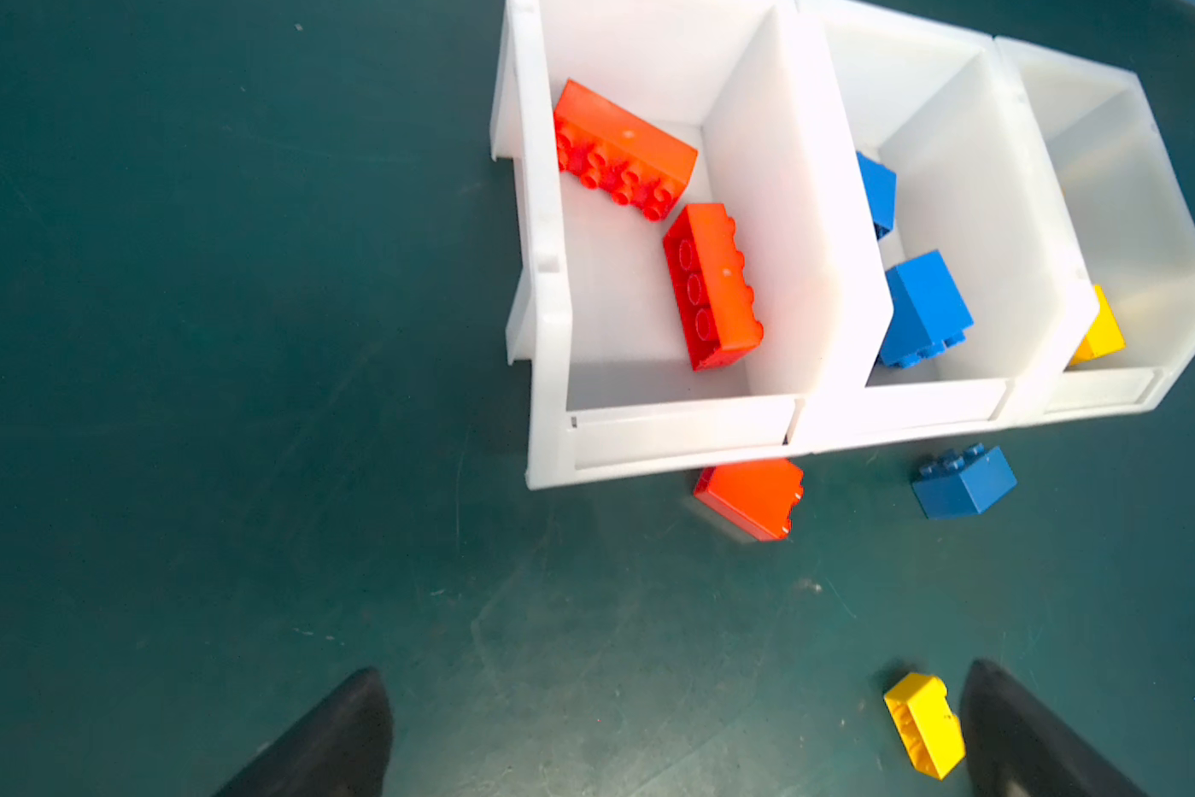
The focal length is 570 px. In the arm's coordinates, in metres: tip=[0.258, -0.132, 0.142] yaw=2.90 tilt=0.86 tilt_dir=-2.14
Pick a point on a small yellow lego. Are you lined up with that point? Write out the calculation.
Small yellow lego: at (923, 722)
Where the gripper would land if lowered vertically: (536, 613)
Gap right in the image ~ 0.162 m
Gap up in the image ~ -0.044 m
Image right, in the arm's axes = (cos(yaw), sin(yaw)) = (cos(2.90), sin(2.90)) = (-0.971, 0.239)
Image up, in the arm's axes = (-sin(yaw), cos(yaw)) = (-0.239, -0.971)
Move = gap right * image right + gap up * image up = 0.162 * (-0.971, 0.239) + (-0.044) * (-0.239, -0.971) = (-0.147, 0.081) m
Goal = tip + move = (0.258, -0.132) + (-0.147, 0.081) = (0.111, -0.051) m
Distance to move = sqrt((-0.147)**2 + 0.081**2) = 0.168 m
Lined up (within 0.02 m)? 0.168 >= 0.02, so no
